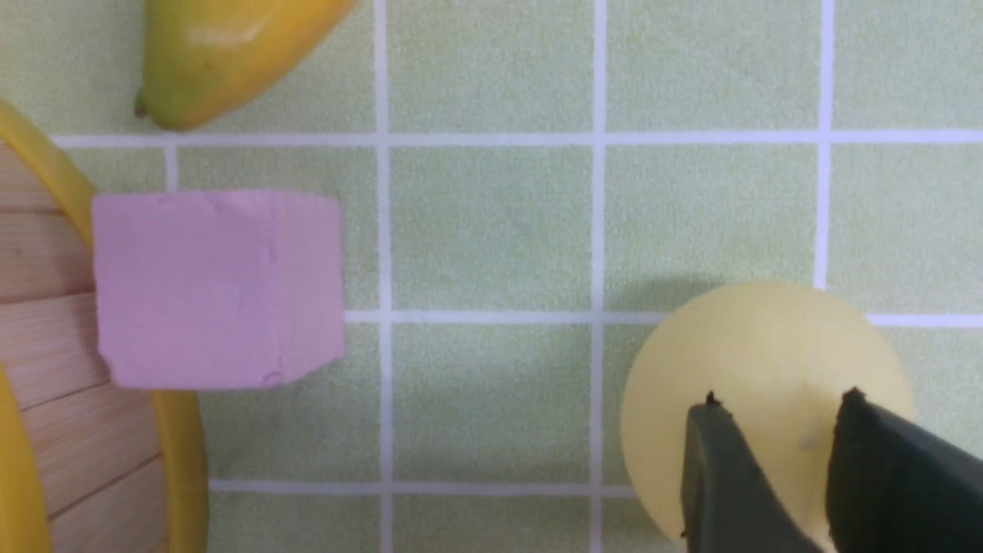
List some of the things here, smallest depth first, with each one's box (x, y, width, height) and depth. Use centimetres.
- wooden basket: [0, 101, 208, 452]; 12.0 cm
- pink block: [92, 190, 252, 199]; 12.2 cm
- cream round object: [621, 282, 293, 268]; 12.8 cm
- yellow mango: [134, 0, 223, 131]; 13.1 cm

